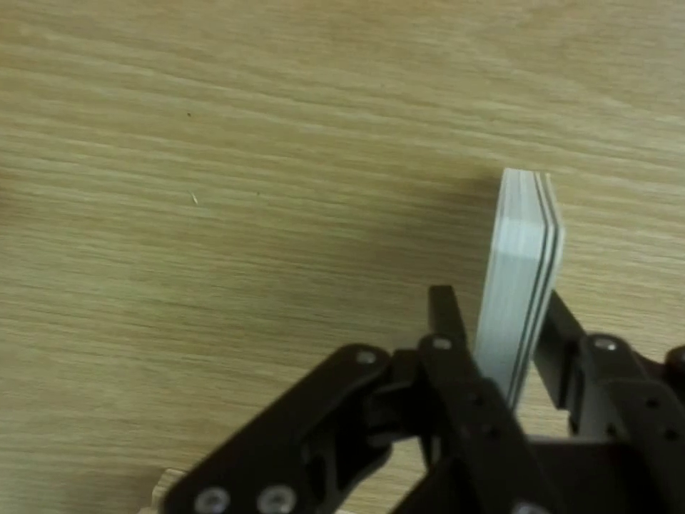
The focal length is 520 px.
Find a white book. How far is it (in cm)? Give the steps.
Position in the image: (528, 234)
Endpoints: (485, 283), (550, 294)
Size in the image = √((550 − 485)² + (294 − 283)²) = 66 px
True size ≈ 1.7 cm
Depth = focal length × true size ÷ size in the image = 520 × 1.7 ÷ 66 = 13.4 cm
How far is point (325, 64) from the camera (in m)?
0.204
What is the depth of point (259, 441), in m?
0.093
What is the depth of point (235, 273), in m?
0.236
